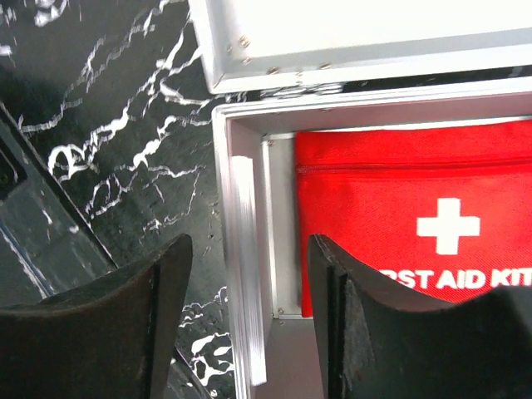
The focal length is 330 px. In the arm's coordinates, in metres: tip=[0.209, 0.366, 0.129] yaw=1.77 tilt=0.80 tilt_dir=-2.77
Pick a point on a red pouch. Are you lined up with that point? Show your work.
Red pouch: at (427, 205)
Where the gripper would land if it went straight down: (248, 239)
Offset right in the image ~ 0.103 m
Offset up in the image ~ 0.009 m
Image right, in the arm's axes = (cos(yaw), sin(yaw)) = (cos(1.77), sin(1.77)) = (-0.198, 0.980)
Image up, in the arm's axes = (-sin(yaw), cos(yaw)) = (-0.980, -0.198)
Move = offset right * image right + offset up * image up = 0.103 * (-0.198, 0.980) + 0.009 * (-0.980, -0.198) = (-0.029, 0.099) m
New position = tip + move = (0.209, 0.366) + (-0.029, 0.099) = (0.180, 0.465) m
Distance to move = sqrt((-0.029)**2 + 0.099**2) = 0.103 m
Lined up (within 0.02 m)? 0.103 >= 0.02, so no
